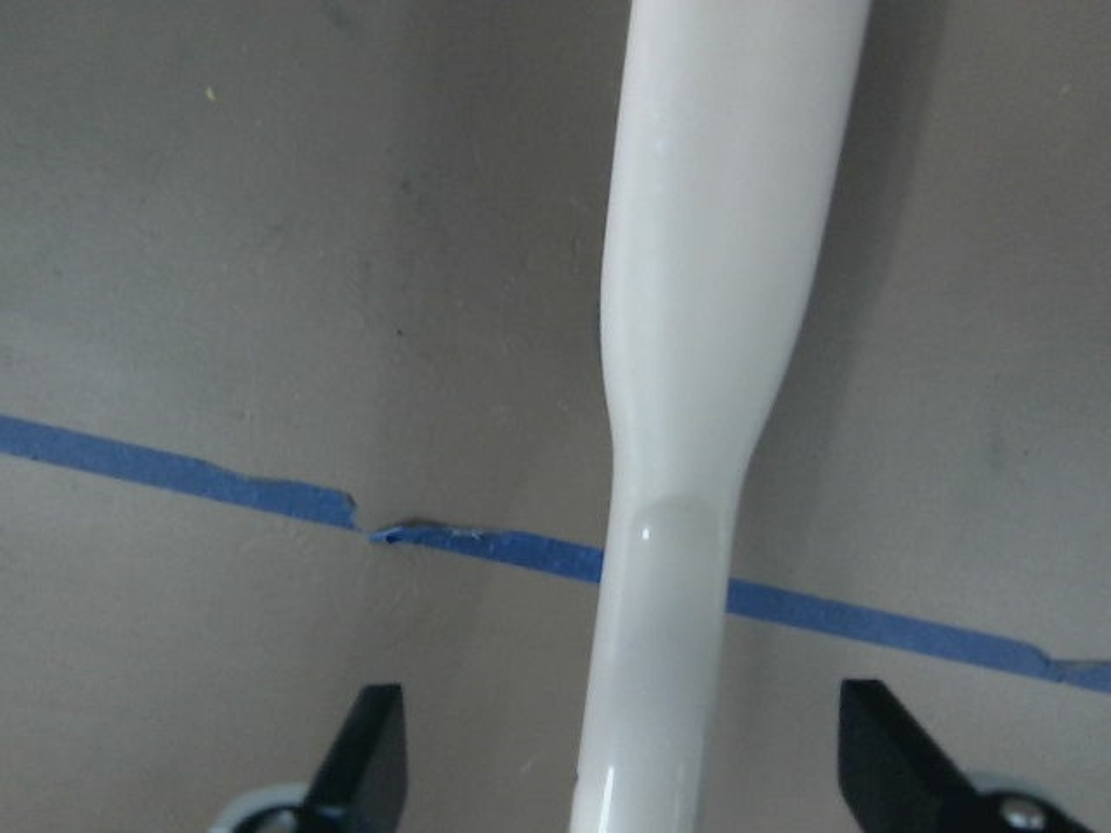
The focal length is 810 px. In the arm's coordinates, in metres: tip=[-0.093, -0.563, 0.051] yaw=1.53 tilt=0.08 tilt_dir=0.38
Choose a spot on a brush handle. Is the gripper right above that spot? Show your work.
Brush handle: pixel (738, 85)
Spot straight below the gripper: (619, 709)
Error right in the image ≈ 0.020 m
Error up in the image ≈ 0.116 m
Image right, in the arm's axes = (cos(yaw), sin(yaw)) = (cos(1.53), sin(1.53)) = (0.041, 0.999)
Image up, in the arm's axes = (-sin(yaw), cos(yaw)) = (-0.999, 0.041)
Move = error right × image right + error up × image up = 0.020 × (0.041, 0.999) + 0.116 × (-0.999, 0.041) = (-0.115, 0.025) m
Goal = tip + move = (-0.093, -0.563) + (-0.115, 0.025) = (-0.208, -0.538) m
Length of the move = √((-0.115)² + 0.025²) = 0.118 m
Lined up (within 0.02 m)? 0.118 ≥ 0.02, so no
